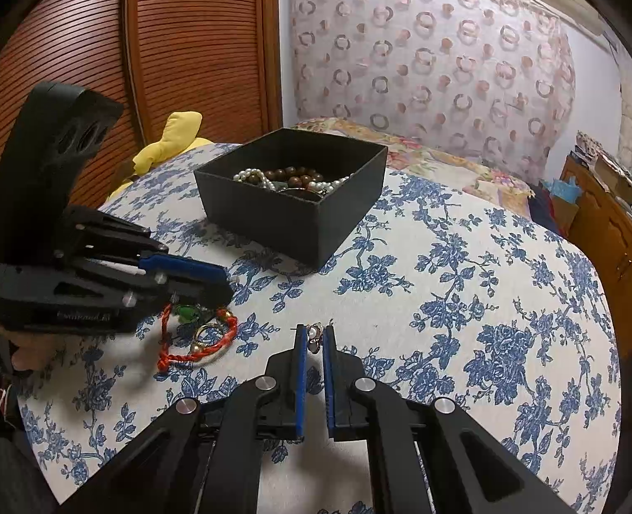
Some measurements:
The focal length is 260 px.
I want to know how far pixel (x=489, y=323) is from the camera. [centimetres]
14.6 centimetres

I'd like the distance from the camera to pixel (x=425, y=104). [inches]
62.3 inches

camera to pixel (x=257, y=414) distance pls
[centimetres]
6.5 centimetres

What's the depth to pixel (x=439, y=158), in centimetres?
111.8 centimetres

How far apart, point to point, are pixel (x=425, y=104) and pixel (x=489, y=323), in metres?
2.021 metres

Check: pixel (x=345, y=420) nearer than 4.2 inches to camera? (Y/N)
Y

